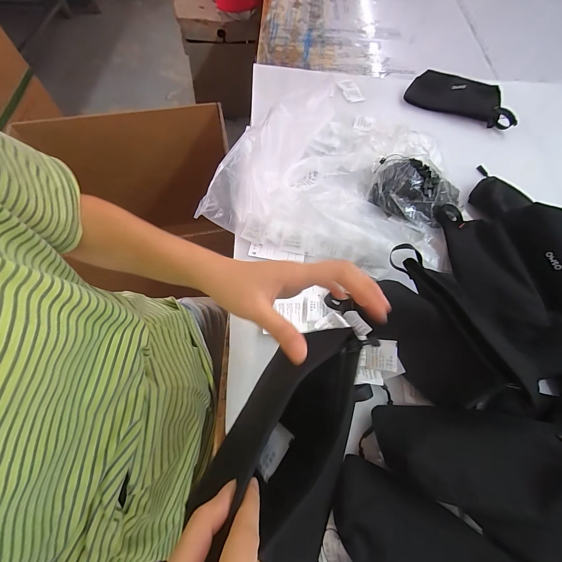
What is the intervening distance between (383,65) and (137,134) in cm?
84.5

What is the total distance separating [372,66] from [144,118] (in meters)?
0.753

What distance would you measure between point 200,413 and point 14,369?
0.722 ft

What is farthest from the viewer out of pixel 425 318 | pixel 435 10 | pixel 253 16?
pixel 253 16

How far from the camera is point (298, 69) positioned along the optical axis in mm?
697

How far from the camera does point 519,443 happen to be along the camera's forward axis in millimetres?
297

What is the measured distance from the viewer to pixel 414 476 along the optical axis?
28.6 cm

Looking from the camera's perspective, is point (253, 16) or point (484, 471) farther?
point (253, 16)

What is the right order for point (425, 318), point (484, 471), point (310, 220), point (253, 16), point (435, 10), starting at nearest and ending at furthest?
point (484, 471)
point (425, 318)
point (310, 220)
point (435, 10)
point (253, 16)

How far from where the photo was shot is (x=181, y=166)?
3.555ft

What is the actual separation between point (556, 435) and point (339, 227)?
1.071ft

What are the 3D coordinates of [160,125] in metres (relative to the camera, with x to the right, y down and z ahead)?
(-0.423, -0.544, 0.992)

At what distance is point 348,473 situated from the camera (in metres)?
0.315

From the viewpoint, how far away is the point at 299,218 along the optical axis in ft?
1.373

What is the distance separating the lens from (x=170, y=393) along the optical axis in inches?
12.45

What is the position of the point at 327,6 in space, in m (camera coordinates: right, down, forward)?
(0.139, -0.827, 0.848)

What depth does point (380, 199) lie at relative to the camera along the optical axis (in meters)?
0.482

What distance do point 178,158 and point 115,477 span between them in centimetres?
105.5

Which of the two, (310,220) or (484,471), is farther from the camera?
(310,220)

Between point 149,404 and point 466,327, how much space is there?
347 mm

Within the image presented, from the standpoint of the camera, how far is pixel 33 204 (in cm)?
24.4

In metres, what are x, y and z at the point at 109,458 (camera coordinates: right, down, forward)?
(-0.153, 0.157, 0.257)

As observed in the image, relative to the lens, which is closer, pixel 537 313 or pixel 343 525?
pixel 343 525
